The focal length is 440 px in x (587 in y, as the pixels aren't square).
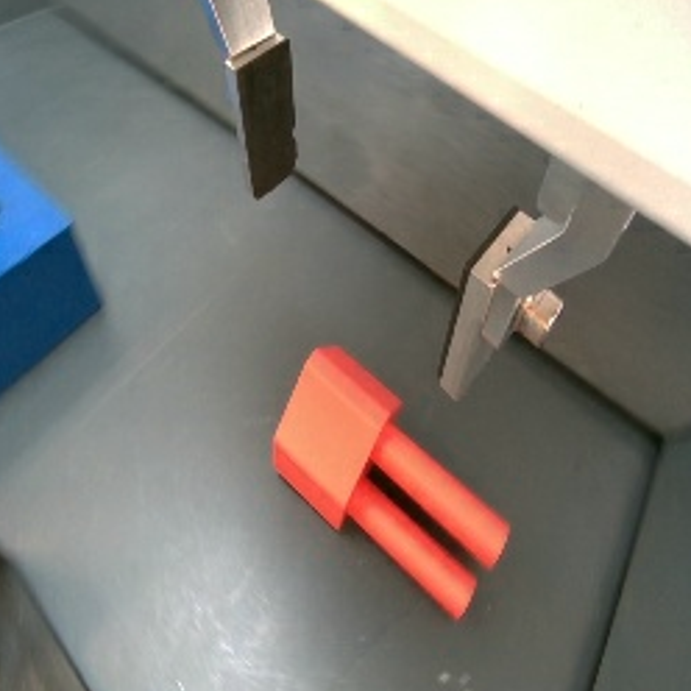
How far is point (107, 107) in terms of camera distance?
379 mm

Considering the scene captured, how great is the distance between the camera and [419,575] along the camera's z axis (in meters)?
0.192

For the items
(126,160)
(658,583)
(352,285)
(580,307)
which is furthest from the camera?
(126,160)

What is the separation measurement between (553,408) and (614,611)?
8.4 cm

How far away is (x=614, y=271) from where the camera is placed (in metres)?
0.246

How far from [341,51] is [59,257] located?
21.5 cm

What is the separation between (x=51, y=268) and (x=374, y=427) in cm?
18.9

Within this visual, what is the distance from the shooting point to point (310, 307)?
28.0 cm

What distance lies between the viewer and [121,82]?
0.400 meters

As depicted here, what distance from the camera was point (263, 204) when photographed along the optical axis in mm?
327

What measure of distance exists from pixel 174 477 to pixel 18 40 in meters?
0.426

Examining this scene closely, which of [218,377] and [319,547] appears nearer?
[319,547]

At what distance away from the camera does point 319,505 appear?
20.5cm

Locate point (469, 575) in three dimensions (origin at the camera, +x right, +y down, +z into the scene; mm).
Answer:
(54, 76, 192)

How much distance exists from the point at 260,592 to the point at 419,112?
24.0 centimetres

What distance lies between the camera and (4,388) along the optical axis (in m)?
0.235

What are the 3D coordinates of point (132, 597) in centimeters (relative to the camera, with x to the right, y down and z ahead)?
(-9.6, 8.5, 19.2)

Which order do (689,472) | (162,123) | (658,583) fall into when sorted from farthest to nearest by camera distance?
(162,123)
(689,472)
(658,583)

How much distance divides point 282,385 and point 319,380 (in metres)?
0.064

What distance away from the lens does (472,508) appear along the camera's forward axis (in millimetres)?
180

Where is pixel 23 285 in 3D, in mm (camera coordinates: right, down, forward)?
(-170, -24, 223)

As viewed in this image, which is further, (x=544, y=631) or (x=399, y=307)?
(x=399, y=307)

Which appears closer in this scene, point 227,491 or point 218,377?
point 227,491
